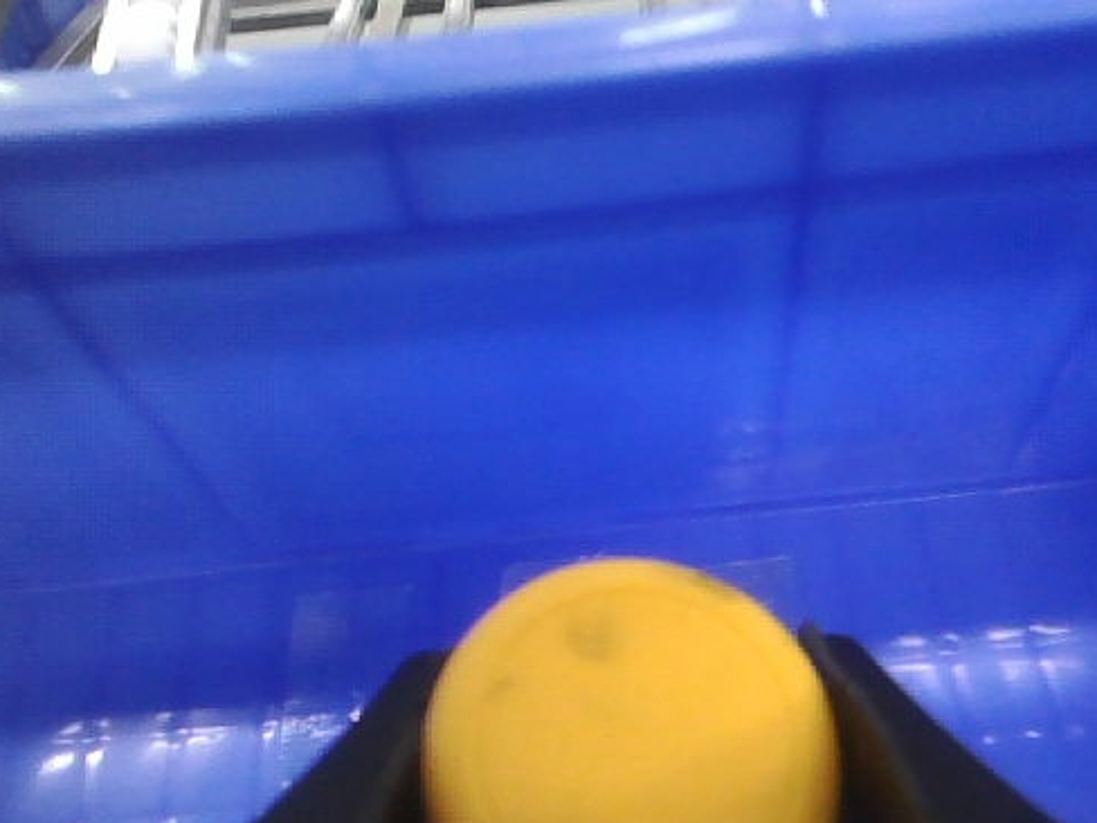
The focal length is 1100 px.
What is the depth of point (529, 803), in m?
0.095
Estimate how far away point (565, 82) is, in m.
0.179
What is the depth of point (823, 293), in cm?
22.9
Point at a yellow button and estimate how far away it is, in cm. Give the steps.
Position in the image: (632, 758)
Edge pixels: (425, 773), (837, 773)
Span in the image = 837 - 425 = 412 px
Actual span ≈ 3.5 cm
Depth = focal length × actual span / span in the image = 1100 × 3.5 / 412 = 9.3 cm
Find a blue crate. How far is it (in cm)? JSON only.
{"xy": [909, 313], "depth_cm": 23.7}
